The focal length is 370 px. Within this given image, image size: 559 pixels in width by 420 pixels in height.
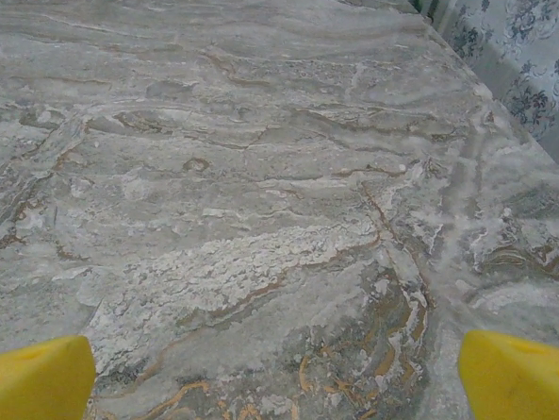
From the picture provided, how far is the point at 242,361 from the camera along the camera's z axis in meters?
0.147

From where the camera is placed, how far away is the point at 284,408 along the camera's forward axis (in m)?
0.138

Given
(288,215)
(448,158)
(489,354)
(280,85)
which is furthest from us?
(280,85)

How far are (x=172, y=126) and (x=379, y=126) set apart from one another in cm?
13.7

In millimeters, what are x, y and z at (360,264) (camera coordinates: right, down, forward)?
(40, 27, 181)

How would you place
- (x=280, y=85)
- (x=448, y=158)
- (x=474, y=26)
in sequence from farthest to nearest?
(x=474, y=26), (x=280, y=85), (x=448, y=158)

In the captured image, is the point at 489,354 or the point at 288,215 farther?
the point at 288,215

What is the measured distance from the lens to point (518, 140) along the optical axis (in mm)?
258

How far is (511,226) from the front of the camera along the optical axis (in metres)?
0.206

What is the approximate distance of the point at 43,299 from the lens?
0.154 meters

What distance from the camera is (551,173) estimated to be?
23.9cm

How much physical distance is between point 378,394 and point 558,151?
0.291 meters

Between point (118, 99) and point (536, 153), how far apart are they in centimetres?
28.4

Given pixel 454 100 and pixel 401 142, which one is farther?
pixel 454 100

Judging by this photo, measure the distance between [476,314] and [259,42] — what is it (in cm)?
25.7

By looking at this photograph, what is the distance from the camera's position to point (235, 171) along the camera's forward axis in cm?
21.2

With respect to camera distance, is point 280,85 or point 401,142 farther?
point 280,85

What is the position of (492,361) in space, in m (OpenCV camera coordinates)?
(0.048, 0.034, 0.082)

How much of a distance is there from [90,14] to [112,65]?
0.087 m

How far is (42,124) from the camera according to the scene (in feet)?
0.726

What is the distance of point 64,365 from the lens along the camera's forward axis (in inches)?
3.21

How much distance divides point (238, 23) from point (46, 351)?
31.6 centimetres

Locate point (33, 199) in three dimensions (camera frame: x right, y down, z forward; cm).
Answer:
(-12.7, -0.5, 18.6)
